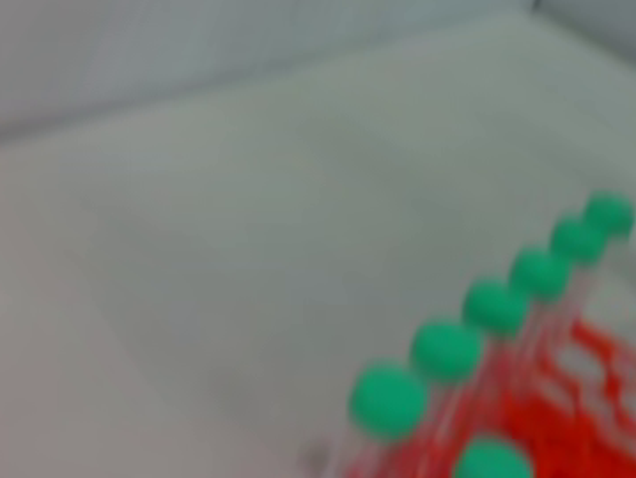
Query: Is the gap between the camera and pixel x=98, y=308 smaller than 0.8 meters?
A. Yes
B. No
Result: A
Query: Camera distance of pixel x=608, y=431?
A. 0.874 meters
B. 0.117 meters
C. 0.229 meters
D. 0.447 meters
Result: D
